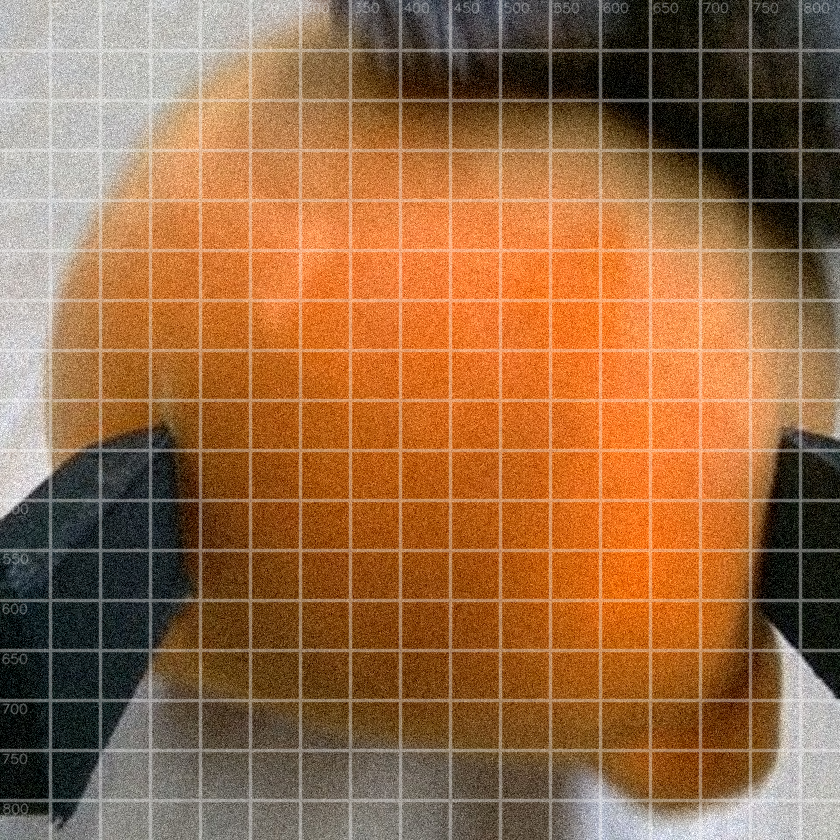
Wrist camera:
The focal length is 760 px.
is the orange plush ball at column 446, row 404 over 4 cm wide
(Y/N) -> Y
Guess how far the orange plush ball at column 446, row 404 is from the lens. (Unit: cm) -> About 7.4 cm
